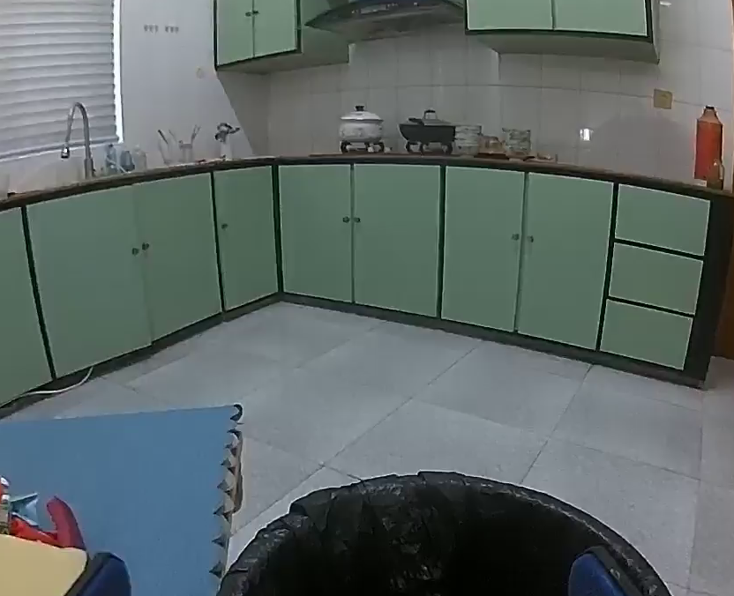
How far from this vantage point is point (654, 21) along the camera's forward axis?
184.1 centimetres

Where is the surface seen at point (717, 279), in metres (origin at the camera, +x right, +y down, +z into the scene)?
(1.331, -0.132, 1.766)

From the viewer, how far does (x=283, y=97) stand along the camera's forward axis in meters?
3.345

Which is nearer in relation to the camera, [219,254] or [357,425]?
[357,425]

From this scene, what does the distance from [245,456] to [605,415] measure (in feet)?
3.886

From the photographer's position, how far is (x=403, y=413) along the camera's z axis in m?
1.722

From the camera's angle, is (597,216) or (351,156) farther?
(351,156)

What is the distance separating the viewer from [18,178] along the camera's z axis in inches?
71.80

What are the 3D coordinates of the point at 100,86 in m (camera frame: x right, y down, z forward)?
(-1.330, -1.143, 2.402)

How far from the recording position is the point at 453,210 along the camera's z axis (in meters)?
2.331

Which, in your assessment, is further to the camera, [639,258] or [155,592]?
[639,258]

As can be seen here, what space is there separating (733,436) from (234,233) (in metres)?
2.345

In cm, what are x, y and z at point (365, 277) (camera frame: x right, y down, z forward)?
(-0.6, -10.2, 266.6)

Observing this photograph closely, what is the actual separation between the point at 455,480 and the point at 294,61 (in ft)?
9.797

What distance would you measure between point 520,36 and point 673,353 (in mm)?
1476

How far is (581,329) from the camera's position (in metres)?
2.125

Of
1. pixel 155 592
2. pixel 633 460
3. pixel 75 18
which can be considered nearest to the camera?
pixel 155 592

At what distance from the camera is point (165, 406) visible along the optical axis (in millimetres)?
1776

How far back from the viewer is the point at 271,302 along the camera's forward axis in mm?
2968

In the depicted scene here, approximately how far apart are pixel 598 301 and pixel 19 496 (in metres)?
2.074

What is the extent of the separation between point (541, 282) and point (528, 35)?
109.8 centimetres

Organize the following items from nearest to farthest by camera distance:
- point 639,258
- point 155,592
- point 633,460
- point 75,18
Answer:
point 155,592 < point 633,460 < point 639,258 < point 75,18

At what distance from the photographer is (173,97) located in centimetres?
281.2
